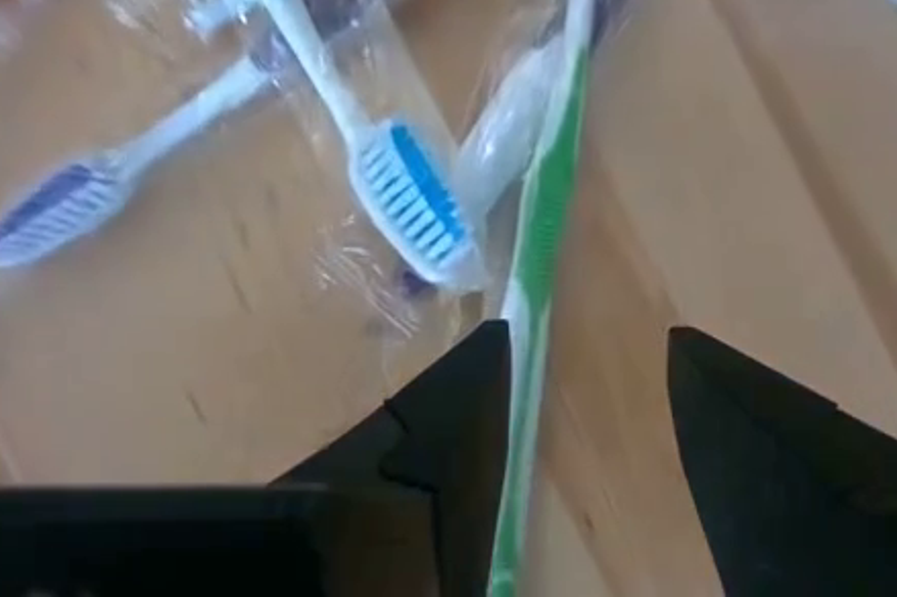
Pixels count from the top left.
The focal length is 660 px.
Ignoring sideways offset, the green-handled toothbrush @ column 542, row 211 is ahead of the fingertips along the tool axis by 4 cm.
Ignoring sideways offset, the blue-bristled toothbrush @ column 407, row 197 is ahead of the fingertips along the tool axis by 3 cm.
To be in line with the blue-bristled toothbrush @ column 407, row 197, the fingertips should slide 4 cm left.
